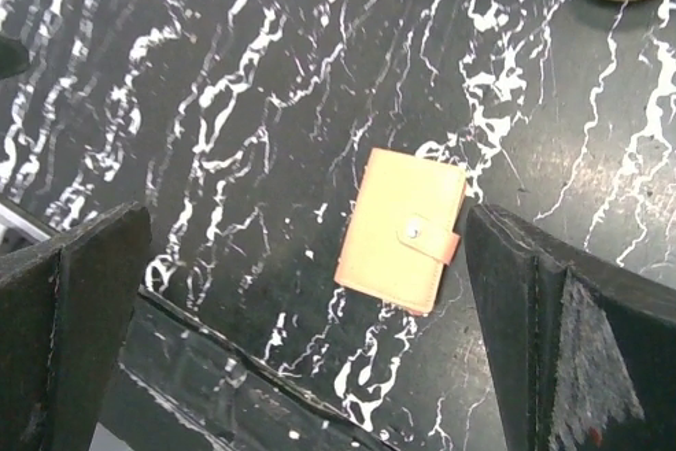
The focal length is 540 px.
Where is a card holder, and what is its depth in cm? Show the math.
Position in the image: (399, 243)
Endpoints: (383, 300), (425, 160)
Size in pixels = √((425 - 383)² + (300 - 160)²) = 146 px
Physical size ≈ 10.3 cm
Depth = focal length × physical size / size in pixels = 540 × 10.3 / 146 = 38.1 cm
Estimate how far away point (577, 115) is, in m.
0.369
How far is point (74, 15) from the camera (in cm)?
59.5
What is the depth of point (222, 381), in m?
0.449
